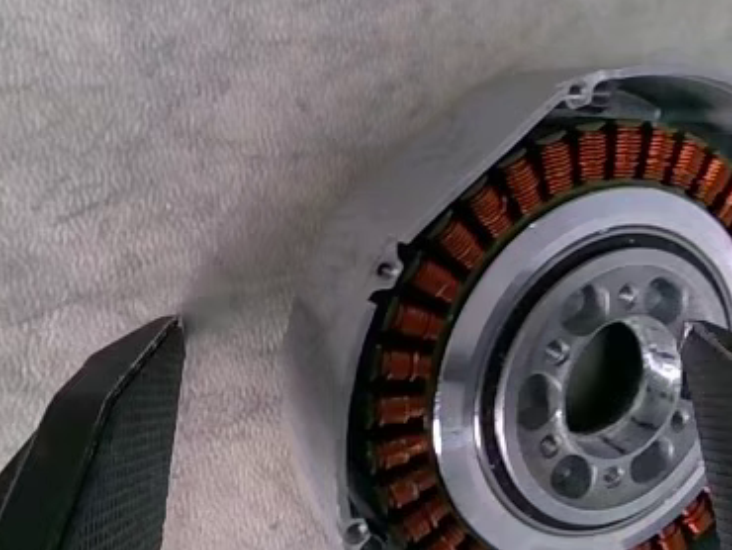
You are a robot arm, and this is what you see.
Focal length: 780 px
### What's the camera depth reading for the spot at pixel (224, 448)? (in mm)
113 millimeters.

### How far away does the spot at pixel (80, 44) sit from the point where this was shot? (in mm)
92 millimeters.

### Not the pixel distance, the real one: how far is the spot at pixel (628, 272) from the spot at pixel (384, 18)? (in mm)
50 millimeters.

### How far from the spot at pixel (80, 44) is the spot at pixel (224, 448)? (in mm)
59 millimeters.

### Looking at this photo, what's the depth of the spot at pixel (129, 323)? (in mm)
102 millimeters.

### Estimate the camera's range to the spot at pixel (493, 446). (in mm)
107 millimeters.

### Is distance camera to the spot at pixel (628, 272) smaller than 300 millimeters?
Yes.

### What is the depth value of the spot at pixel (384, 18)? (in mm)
113 millimeters.

